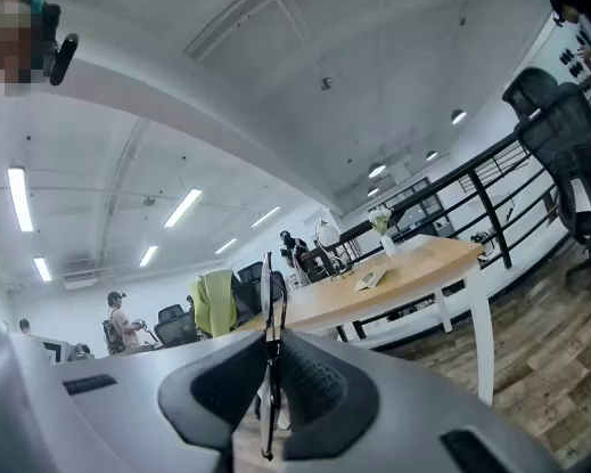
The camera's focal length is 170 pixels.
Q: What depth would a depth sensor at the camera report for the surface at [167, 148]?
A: 2.47 m.
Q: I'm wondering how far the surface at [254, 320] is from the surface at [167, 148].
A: 3.30 m.
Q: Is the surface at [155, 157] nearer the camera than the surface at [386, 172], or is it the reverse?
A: The surface at [155, 157].
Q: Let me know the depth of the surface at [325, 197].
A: 4.54 m.
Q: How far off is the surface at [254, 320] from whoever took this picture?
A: 1.05 m.
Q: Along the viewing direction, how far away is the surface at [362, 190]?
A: 6.39 m.
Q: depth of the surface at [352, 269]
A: 1.16 m.
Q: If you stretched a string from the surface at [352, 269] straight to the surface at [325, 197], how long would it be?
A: 3.62 m.
